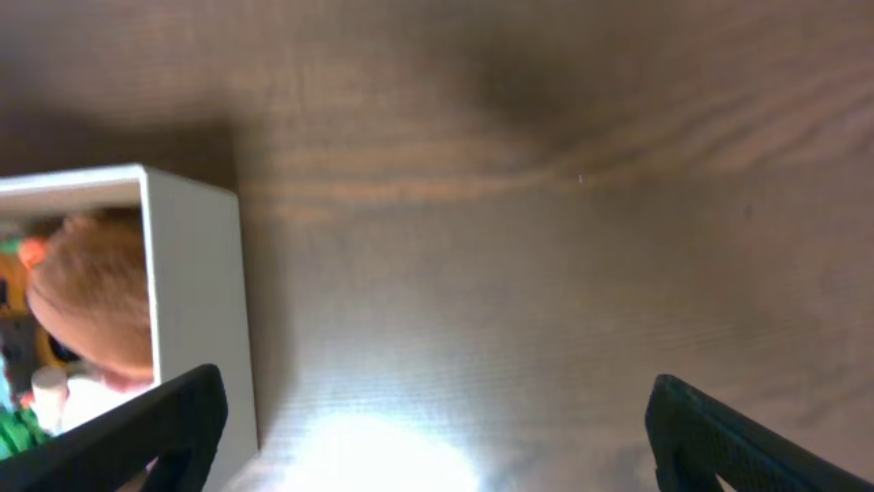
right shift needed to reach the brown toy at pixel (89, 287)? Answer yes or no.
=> no
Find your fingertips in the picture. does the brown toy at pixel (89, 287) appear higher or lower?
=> higher
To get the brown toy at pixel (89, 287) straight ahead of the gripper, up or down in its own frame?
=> down
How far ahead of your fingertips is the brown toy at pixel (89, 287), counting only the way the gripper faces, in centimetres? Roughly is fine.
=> roughly 13 cm
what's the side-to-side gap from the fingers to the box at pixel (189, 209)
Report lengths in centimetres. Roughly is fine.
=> left: 14 cm
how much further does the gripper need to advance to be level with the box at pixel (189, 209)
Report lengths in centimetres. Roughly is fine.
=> roughly 16 cm
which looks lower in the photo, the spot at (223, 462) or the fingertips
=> the spot at (223, 462)
